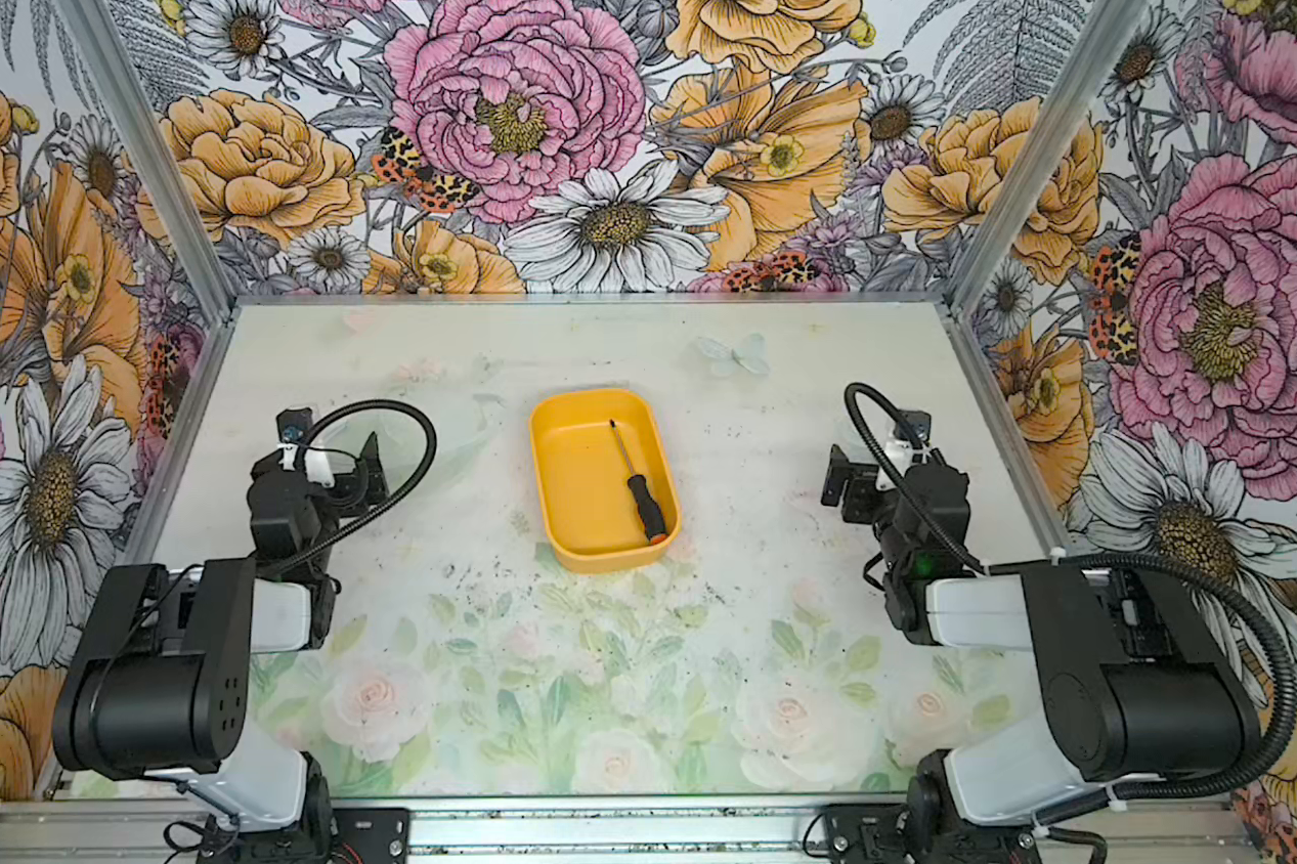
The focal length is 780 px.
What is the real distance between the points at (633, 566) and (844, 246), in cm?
62.1
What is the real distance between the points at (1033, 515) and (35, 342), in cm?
121.8
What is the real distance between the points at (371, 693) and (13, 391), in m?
0.490
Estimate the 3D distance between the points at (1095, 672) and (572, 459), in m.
0.658
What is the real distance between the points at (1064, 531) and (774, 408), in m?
0.404
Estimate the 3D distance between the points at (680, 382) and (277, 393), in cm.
58.2
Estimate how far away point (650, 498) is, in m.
0.986
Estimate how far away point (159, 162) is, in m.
1.050
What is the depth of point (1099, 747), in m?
0.459
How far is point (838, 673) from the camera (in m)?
0.868
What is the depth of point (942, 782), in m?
0.668
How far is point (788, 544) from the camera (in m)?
0.974
